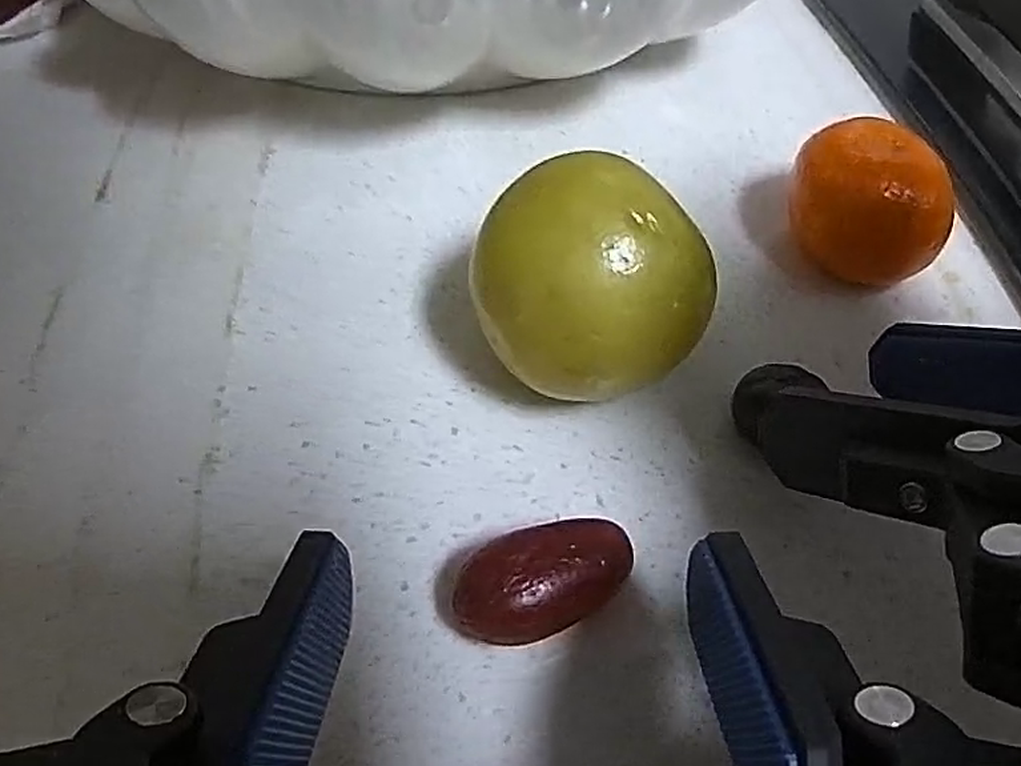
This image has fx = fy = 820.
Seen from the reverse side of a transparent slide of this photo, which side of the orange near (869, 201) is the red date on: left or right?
right
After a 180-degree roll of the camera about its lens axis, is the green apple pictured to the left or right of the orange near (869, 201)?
right
